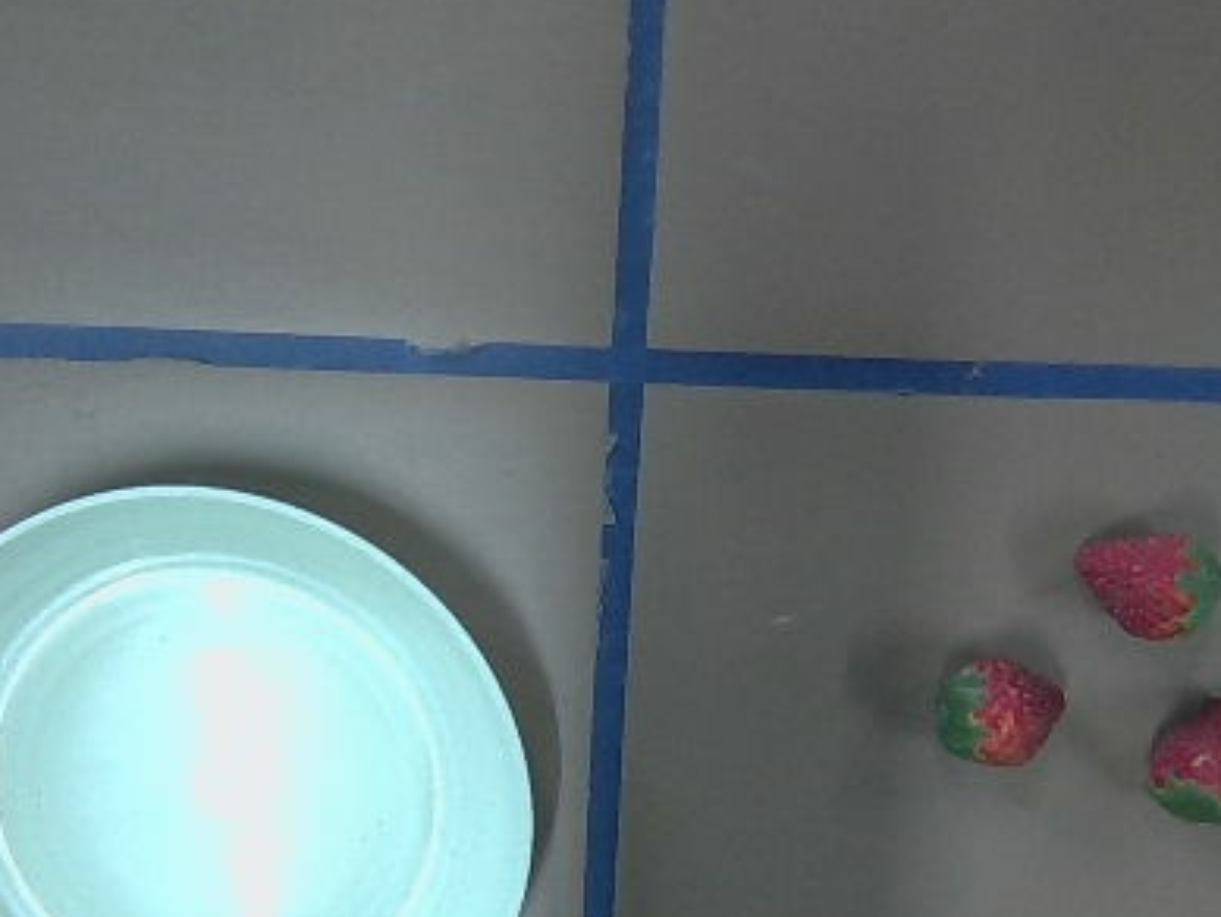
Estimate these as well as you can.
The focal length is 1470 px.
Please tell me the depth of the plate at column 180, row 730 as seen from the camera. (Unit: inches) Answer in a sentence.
Along the camera's viewing axis, the plate at column 180, row 730 is 17.4 in out.
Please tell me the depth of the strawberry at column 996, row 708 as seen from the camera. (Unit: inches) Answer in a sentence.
Along the camera's viewing axis, the strawberry at column 996, row 708 is 16.5 in out.
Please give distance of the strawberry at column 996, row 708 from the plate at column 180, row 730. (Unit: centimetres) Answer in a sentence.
The distance separating the strawberry at column 996, row 708 and the plate at column 180, row 730 is roughly 24.0 cm.
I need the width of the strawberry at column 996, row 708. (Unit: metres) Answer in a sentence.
In reality, the strawberry at column 996, row 708 is 0.032 m wide.
